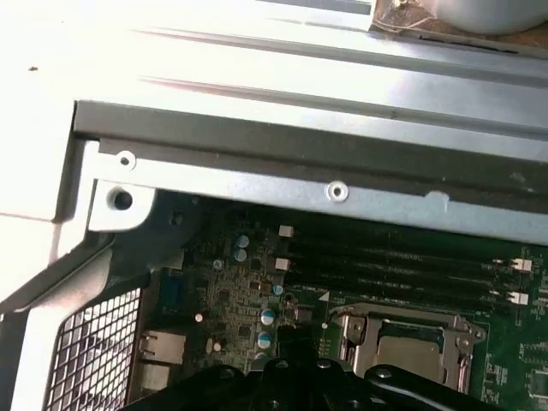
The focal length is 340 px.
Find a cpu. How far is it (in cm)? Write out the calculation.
Pixel: (409, 353)
Endpoints: (377, 346), (440, 363)
Apparent size = sqrt((440 - 377)**2 + (363 - 346)**2) = 65 px
Physical size ~ 4.1 cm
Depth = focal length * physical size / apparent size = 340 * 4.1 / 65 = 21.4 cm
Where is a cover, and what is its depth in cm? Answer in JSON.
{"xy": [353, 330], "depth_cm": 21.5}
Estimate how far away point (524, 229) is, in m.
0.077
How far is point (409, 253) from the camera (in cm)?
22.3
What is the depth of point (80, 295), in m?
0.093
